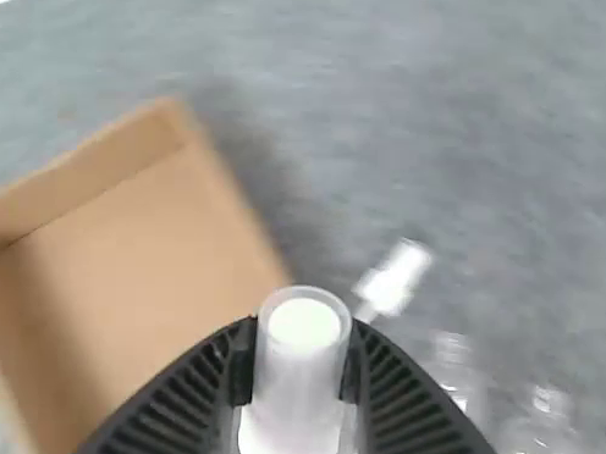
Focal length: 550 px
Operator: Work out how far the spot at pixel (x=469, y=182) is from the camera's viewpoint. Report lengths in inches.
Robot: 12.2 in
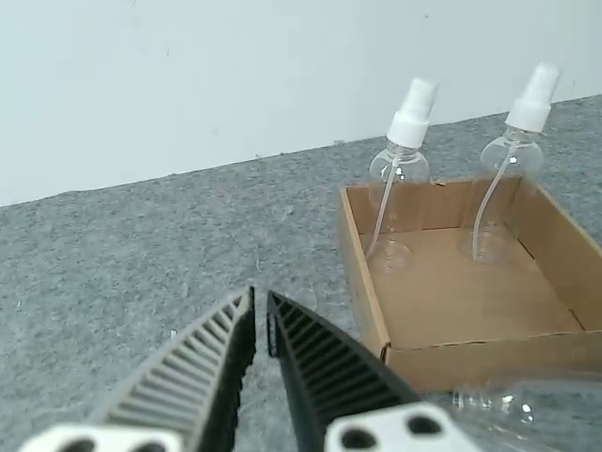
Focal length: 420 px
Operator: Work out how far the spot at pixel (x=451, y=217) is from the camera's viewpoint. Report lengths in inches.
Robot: 16.9 in
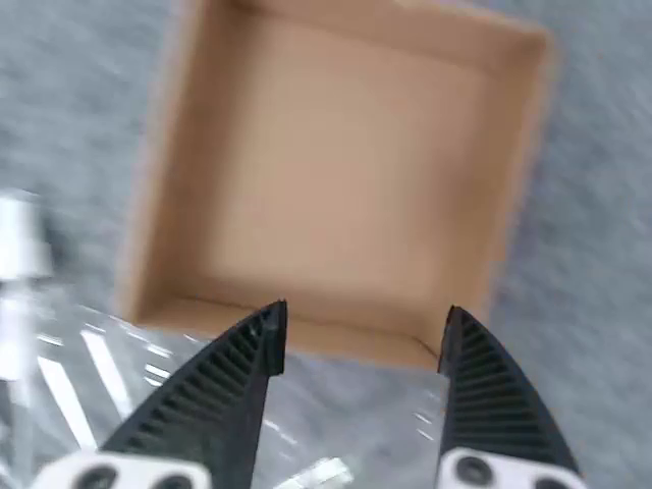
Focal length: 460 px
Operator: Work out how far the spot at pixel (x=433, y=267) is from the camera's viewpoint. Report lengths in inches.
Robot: 10.7 in
